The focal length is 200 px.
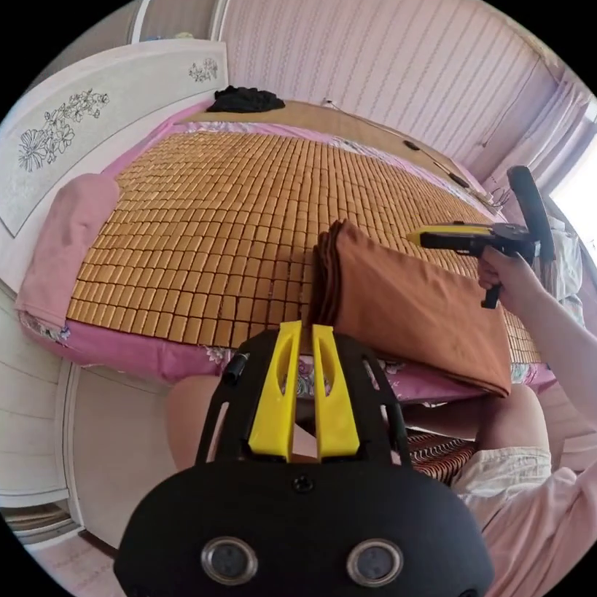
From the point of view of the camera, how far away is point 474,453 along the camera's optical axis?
23.6cm

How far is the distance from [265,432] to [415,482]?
5.1 cm

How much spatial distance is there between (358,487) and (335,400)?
3.5 centimetres

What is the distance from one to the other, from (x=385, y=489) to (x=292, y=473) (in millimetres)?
26

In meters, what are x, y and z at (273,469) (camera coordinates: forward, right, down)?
(0.044, -0.008, 0.047)

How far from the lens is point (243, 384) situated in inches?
3.05

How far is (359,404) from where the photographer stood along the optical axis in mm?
69

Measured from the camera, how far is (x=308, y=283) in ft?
1.109

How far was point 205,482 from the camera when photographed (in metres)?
0.038

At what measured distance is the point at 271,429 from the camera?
0.061 m

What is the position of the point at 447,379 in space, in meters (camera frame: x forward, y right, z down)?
(0.297, 0.280, 0.145)

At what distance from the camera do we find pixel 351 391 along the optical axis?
74 millimetres

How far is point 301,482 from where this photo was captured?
0.137ft

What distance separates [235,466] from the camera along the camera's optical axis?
0.145 feet

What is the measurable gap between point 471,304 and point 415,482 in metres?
0.505

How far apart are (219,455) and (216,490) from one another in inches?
0.58

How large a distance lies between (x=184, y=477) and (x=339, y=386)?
0.213 feet

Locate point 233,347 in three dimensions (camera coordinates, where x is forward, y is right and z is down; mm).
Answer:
(265, -89, 65)
